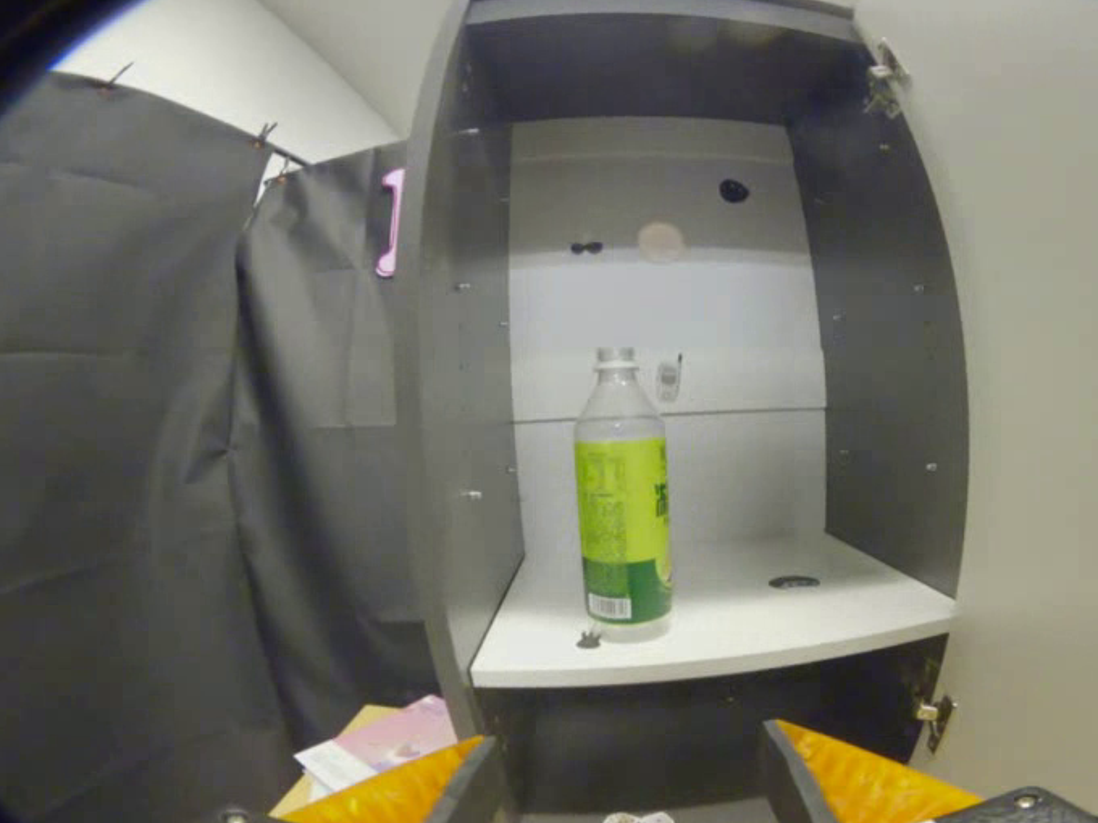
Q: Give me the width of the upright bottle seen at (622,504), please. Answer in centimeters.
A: I'd say 6.1 centimeters.
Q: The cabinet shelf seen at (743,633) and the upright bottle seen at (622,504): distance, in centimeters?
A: That's roughly 14.3 centimeters.
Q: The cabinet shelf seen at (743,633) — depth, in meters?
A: Approximately 0.351 meters.
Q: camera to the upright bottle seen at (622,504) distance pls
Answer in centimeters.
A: 32.9 centimeters, roughly.
